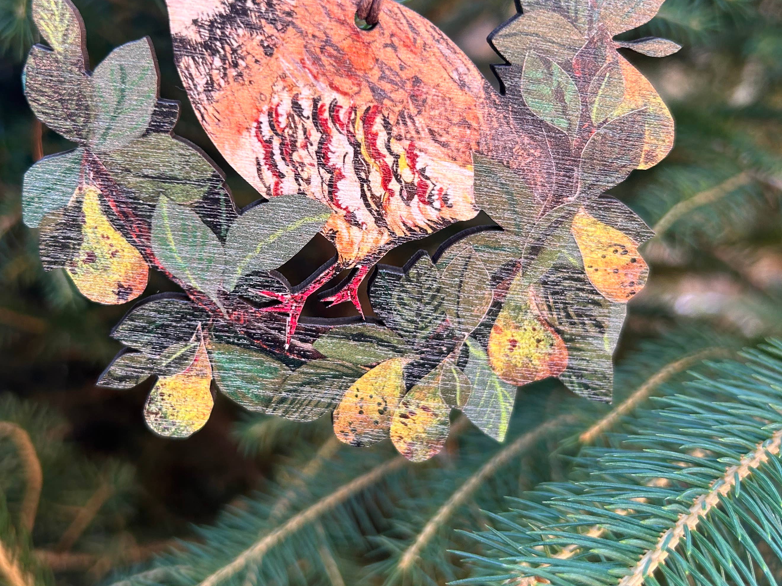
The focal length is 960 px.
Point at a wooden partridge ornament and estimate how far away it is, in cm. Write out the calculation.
Position in the image: (358, 179)
Edges: (24, 198), (664, 155)
Span in the image = √((664 - 24)² + (198 - 155)²) = 641 px
Physical span ≈ 9.7 cm
Depth = focal length × physical span / span in the image = 960 × 9.7 / 641 = 14.5 cm
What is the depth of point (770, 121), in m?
0.21
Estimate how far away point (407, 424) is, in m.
0.15
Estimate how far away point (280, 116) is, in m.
0.14
